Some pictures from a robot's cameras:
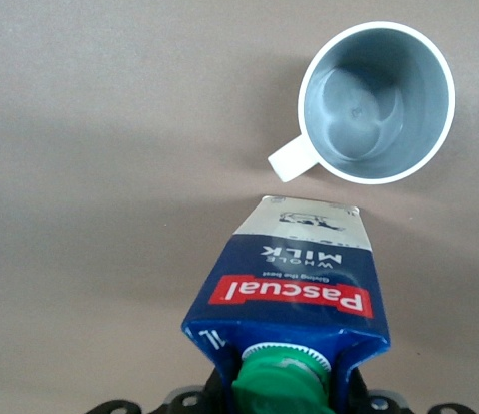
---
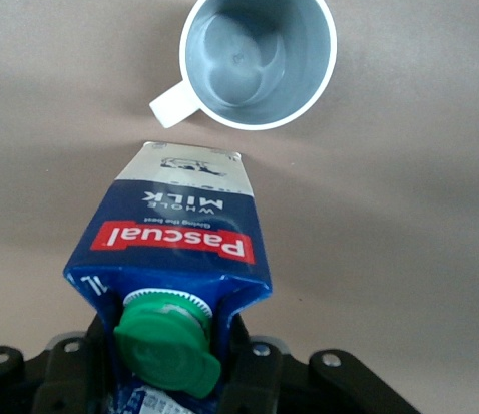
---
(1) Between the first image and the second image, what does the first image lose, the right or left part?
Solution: right
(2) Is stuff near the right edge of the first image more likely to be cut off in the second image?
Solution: no
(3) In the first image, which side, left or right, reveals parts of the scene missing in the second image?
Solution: left
